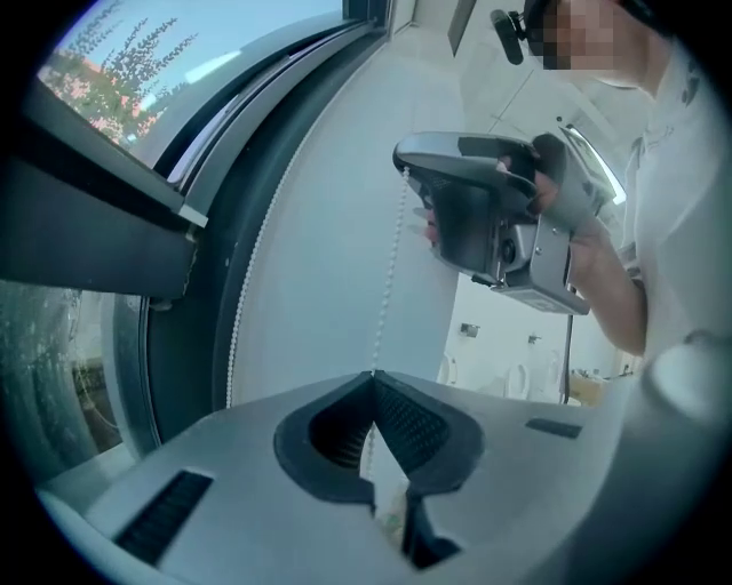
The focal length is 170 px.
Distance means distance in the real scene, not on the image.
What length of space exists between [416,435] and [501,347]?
2.32 metres

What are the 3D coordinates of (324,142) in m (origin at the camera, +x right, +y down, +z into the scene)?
(-0.061, -0.208, 0.192)

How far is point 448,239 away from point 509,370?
230.1 centimetres

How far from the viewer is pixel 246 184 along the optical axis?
0.14 m

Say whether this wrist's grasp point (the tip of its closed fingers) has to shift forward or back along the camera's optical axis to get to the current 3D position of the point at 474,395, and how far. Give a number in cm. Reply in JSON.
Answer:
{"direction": "back", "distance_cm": 4.3}

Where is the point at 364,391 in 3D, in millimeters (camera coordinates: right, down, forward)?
(-2, 59, 93)

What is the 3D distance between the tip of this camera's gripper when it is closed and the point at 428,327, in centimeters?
8.9

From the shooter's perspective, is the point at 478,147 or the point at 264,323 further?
the point at 264,323

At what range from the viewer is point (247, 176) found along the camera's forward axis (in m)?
0.14

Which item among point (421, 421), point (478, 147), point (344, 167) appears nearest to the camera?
point (421, 421)

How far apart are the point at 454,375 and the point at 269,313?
1740 mm

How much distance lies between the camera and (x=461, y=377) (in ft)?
5.35

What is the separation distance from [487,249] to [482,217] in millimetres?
28

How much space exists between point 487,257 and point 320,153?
0.771ft

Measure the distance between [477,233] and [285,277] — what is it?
191mm

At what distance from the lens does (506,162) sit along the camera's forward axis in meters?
0.09

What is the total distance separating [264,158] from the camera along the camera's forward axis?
0.15m

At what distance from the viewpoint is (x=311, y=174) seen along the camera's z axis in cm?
18.6

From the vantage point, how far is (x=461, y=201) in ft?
0.41

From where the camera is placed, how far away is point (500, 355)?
167.1 centimetres

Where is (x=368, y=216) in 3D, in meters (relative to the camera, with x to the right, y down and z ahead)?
(0.001, -0.083, 0.182)

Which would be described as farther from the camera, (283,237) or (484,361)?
(484,361)

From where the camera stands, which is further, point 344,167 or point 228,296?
point 344,167

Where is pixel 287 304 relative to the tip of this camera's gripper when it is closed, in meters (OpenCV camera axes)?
(-0.091, -0.039, 0.059)

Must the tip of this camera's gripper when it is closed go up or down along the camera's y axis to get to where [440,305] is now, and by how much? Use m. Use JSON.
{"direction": "up", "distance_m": 0.037}

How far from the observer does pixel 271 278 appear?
170mm

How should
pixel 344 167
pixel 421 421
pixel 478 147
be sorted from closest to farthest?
pixel 421 421 → pixel 478 147 → pixel 344 167
